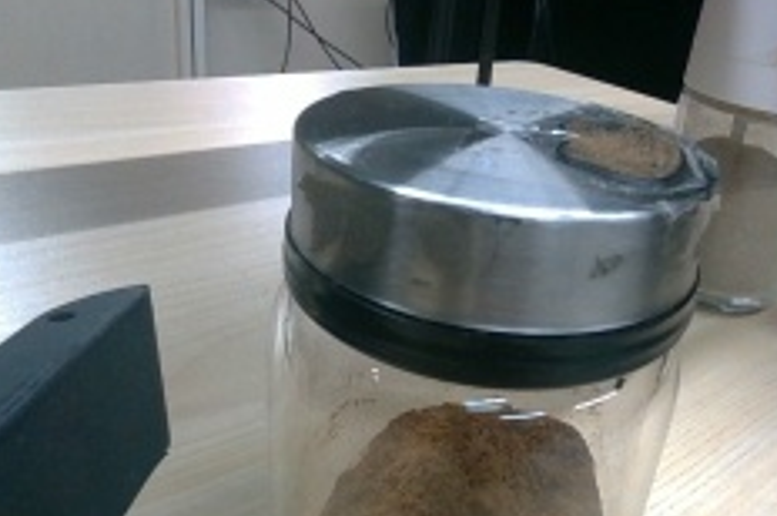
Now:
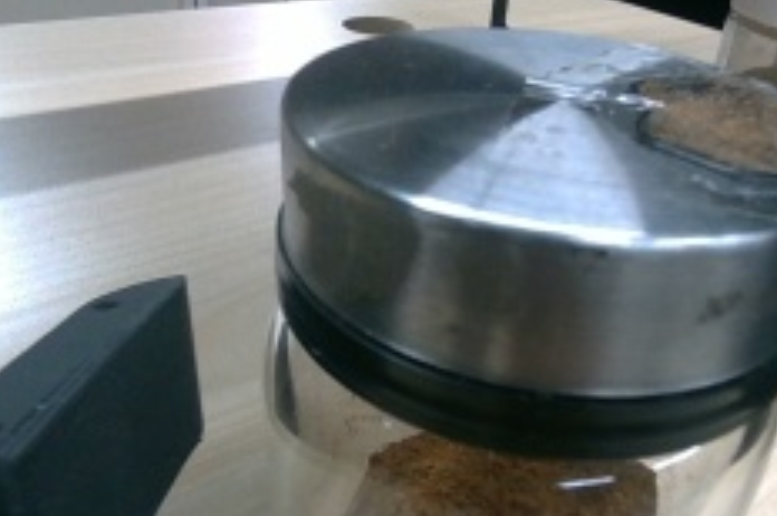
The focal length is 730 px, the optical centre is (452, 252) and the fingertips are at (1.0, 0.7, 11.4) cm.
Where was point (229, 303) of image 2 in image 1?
[226, 337]
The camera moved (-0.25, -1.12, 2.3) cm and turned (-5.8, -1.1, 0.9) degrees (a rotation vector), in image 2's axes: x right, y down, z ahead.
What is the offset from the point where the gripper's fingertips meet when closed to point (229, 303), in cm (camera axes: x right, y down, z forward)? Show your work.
Match in image 1: (226, 337)
Lens distortion: small
Without the rotation = (226, 337) rotated by (5.8, 1.1, -0.9) degrees = (244, 266)
Disparity in y = 266 - 303 = -37 px
Pixels from centre = 266 - 252 = 14 px
Depth = (focal length × move down - pixels from centre × move ahead) / disparity = (730 × (-1.12) - 14 × 2.3) / (-37) = (-817.6 - 32.2) / (-37) = -849.8 / (-37) = 23.0 cm
Right of the camera = (x - centre x) × depth / focal length = (229 - 452) × 23.0 / 730 = -7.0 cm
Down from the camera = (y - centre y) × depth / focal length = (303 - 252) × 23.0 / 730 = 1.6 cm
Offset = (right, down, depth) - fingertips = (-7.0, 1.6, 23.0) - (1.0, 0.7, 11.4) = (-8.0, 0.9, 11.6) cm
Between the fingers? no
